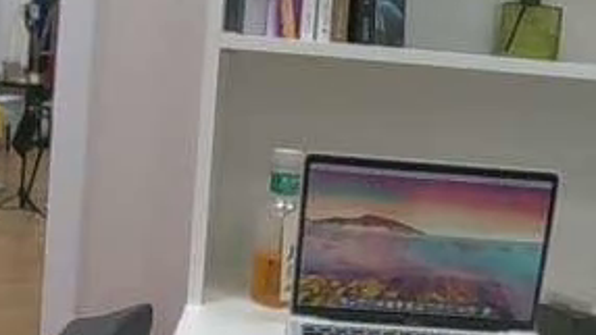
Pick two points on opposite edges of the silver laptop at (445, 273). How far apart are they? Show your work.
Physical size ≈ 28.4 cm
Endpoints: (295, 272), (541, 275)
Size in pixels = √((541 - 295)² + (275 - 272)²) = 246 px
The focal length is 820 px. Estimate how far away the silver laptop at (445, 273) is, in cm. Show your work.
Distance from the camera = focal length × physical size / size in pixels = 820 × 28.4 / 246 = 94.7 cm
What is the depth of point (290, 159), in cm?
101.1
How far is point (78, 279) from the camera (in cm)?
123.7
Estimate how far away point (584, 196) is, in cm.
125.0
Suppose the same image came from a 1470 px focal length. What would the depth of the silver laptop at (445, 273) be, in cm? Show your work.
Distance from the camera = focal length × physical size / size in pixels = 1470 × 28.4 / 246 = 169.7 cm
